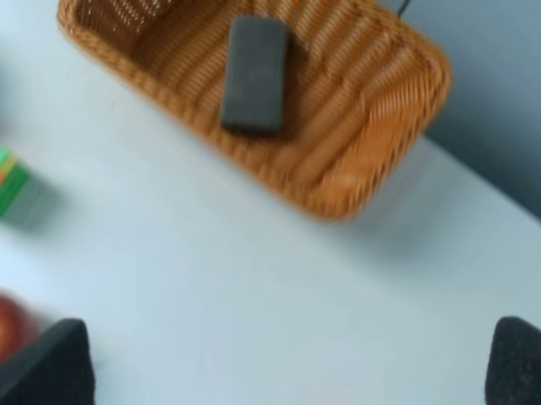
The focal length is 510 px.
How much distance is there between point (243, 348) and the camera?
45.8cm

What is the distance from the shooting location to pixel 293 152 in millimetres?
484

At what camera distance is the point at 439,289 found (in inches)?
19.44

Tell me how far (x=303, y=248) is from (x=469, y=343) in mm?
375

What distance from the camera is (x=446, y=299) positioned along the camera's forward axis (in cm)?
49.3

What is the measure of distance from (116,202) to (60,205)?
4.7 centimetres

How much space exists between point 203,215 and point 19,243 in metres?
0.16

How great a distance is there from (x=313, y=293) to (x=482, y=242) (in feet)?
0.58

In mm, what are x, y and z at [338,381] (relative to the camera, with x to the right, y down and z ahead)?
(58, 158, 457)

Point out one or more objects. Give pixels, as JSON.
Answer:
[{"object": "basket", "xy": [355, 190]}]

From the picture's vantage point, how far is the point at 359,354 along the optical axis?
0.47 m

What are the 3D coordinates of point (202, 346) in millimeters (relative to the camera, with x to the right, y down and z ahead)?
(-61, 126, 454)

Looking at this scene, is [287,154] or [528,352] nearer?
[528,352]

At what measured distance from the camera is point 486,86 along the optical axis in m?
0.65

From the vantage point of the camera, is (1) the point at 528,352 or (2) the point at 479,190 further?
(2) the point at 479,190

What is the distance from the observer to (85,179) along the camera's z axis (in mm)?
470

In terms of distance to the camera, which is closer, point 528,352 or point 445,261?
point 528,352

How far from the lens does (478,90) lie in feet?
2.19
